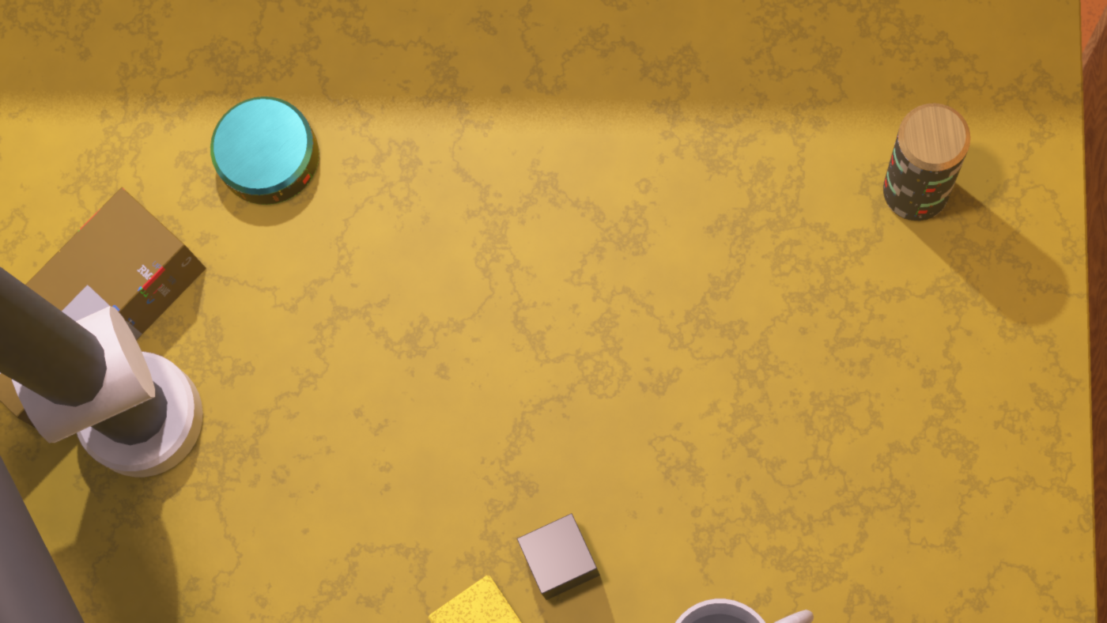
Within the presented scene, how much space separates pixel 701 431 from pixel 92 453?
48.0 centimetres

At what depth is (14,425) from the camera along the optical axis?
155.9cm

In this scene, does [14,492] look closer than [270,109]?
Yes

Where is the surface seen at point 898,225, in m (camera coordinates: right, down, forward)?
(0.277, -0.069, 1.545)

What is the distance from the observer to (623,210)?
1566 millimetres

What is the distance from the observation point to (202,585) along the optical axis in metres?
1.514

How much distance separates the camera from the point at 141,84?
64.02 inches

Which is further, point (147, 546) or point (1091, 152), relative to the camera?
point (1091, 152)

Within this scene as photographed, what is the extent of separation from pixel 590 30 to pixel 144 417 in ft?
1.598

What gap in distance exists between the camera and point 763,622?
139.0 centimetres

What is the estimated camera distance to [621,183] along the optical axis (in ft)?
5.157

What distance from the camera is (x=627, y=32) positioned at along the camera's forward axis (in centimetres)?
160.5

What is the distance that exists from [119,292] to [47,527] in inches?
7.89

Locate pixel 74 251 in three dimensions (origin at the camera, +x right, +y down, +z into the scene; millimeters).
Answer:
(-378, -47, 1519)

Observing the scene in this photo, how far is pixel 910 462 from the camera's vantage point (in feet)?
4.910

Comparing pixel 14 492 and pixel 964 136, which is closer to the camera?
pixel 14 492

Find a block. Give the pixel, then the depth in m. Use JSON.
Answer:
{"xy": [558, 556], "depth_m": 1.452}

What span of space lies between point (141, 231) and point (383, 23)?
0.276 metres
